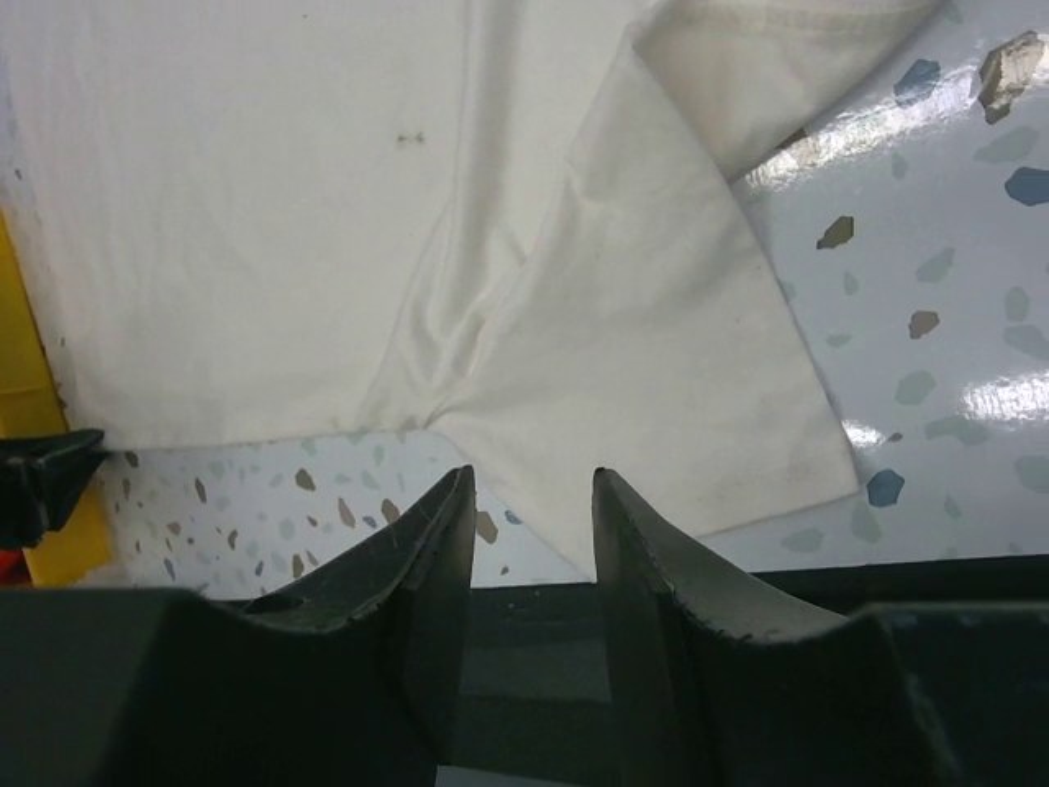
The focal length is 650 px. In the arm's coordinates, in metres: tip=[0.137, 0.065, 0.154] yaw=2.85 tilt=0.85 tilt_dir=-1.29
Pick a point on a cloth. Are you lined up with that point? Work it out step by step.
Cloth: at (449, 217)
Spot straight below the gripper: (719, 387)
Offset right in the picture ≈ -0.139 m
Offset up in the picture ≈ 0.075 m
Picture right, in the arm's axes = (cos(yaw), sin(yaw)) = (cos(2.85), sin(2.85)) = (-0.958, 0.287)
Picture up, in the arm's axes = (-sin(yaw), cos(yaw)) = (-0.287, -0.958)
Move = offset right × picture right + offset up × picture up = -0.139 × (-0.958, 0.287) + 0.075 × (-0.287, -0.958) = (0.112, -0.112) m
New position = tip + move = (0.137, 0.065) + (0.112, -0.112) = (0.249, -0.047) m
Distance to move = √(0.112² + (-0.112)²) = 0.158 m
Lined up (within 0.02 m)? 0.158 ≥ 0.02, so no
